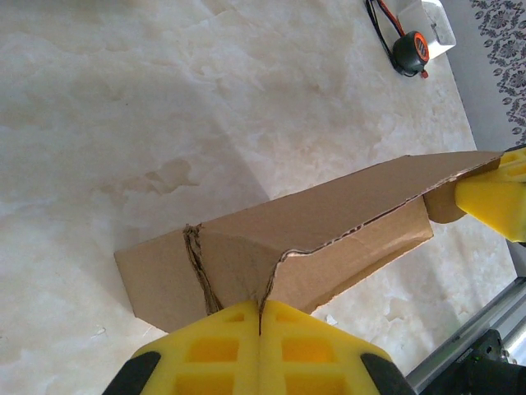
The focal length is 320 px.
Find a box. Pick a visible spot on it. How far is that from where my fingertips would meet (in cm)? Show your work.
Where the fingertips would meet: at (260, 318), depth ≈ 9.4 cm
Box: at (294, 250), depth ≈ 8.5 cm
Ahead = object depth - fingertip depth = 8.5 - 9.4 = -0.9 cm
Right of the fingertips ≈ 0.9 cm
Down from the fingertips ≈ -2.1 cm
Total distance = √(ahead² + right² + down²) = √((-0.9)² + 0.9² + (-2.1)²) = 2.5 cm
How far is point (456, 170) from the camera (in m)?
0.150
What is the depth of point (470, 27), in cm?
63.9
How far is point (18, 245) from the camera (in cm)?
20.9
